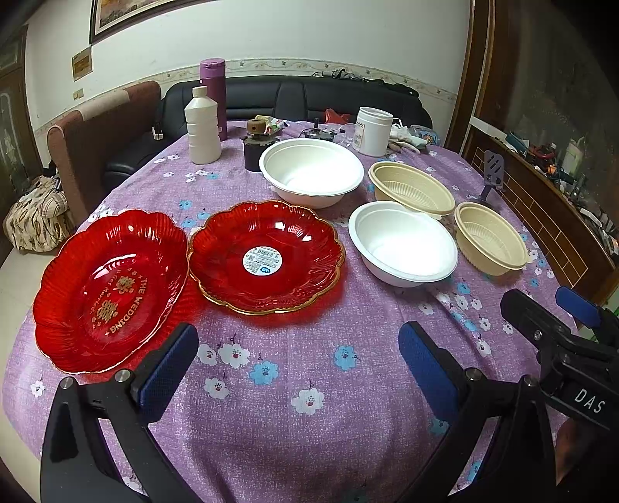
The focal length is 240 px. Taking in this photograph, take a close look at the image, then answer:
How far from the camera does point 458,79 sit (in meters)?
1.174

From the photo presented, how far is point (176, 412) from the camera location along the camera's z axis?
0.140 m

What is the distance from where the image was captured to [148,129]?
1.292m

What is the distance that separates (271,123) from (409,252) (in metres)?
0.479

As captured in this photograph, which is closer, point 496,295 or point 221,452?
point 221,452

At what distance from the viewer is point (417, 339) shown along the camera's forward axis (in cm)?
8.9

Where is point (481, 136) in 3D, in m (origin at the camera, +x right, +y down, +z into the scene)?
(1.087, -0.700, 0.971)

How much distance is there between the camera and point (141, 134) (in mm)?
1227

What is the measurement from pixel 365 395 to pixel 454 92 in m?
2.132

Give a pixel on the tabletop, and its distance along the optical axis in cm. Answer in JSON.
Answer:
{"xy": [271, 418], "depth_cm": 15.1}

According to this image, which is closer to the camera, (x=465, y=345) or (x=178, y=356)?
(x=178, y=356)

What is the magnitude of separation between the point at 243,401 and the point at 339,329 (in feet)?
0.353

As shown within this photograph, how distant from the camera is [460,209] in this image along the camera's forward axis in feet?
1.013

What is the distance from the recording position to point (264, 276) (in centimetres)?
24.9

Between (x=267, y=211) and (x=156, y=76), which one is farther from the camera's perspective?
(x=156, y=76)

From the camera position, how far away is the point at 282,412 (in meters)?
0.155

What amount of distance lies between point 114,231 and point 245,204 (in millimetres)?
174

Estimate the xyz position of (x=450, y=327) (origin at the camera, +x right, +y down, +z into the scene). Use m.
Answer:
(0.169, 0.080, 0.215)
